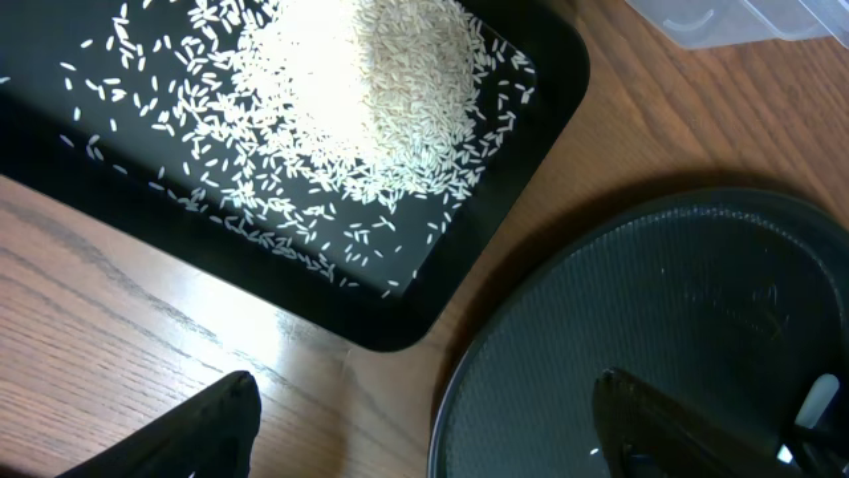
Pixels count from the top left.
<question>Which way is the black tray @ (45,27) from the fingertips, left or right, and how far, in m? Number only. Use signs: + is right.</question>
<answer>-0.175</answer>
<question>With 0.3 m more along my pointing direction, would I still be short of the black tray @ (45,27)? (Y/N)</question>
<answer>N.</answer>
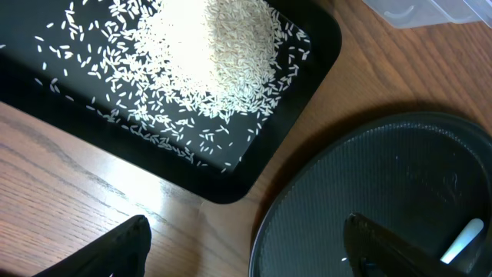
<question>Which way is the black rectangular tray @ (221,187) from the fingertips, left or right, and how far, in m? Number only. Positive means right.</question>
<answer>-0.026</answer>
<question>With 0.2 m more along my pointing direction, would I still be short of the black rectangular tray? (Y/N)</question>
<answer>N.</answer>
